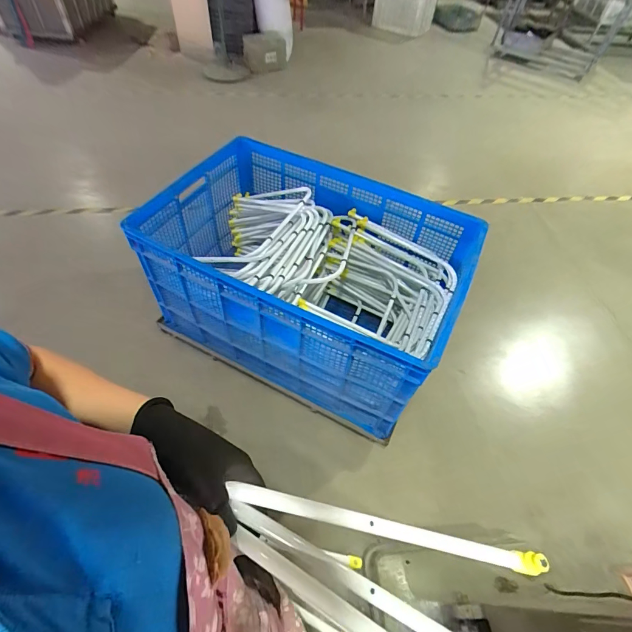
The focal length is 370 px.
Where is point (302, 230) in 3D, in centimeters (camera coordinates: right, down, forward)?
(-4.8, -29.9, 128.8)

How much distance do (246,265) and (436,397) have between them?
3.050 feet

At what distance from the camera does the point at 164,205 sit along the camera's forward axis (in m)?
1.204

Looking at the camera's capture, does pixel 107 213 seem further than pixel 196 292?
Yes

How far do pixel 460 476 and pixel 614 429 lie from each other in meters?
0.852

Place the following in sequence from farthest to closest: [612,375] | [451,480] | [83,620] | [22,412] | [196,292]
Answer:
[612,375]
[451,480]
[196,292]
[22,412]
[83,620]

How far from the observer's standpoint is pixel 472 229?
4.224 feet

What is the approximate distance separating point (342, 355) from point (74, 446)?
2.955ft

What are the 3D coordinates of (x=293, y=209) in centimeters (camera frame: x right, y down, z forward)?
(-8.5, -40.9, 141.0)

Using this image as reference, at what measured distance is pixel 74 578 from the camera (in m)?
0.169

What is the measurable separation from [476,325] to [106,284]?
74.95 inches

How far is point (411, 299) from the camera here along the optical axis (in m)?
1.432

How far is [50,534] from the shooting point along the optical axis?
170 mm

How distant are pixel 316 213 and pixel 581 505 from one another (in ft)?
5.228

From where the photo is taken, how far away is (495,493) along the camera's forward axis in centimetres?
140.1

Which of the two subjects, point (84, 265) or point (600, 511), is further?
point (84, 265)

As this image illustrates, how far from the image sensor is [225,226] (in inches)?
65.75

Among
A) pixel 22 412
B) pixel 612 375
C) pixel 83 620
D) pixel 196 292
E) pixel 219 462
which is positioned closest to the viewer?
pixel 83 620

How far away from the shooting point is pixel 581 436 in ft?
5.520

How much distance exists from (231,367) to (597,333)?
1.805 metres

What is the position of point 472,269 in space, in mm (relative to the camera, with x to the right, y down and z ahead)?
(478, -142, 1122)

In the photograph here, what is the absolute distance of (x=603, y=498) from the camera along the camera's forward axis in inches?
61.25

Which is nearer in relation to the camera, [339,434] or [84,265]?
[339,434]
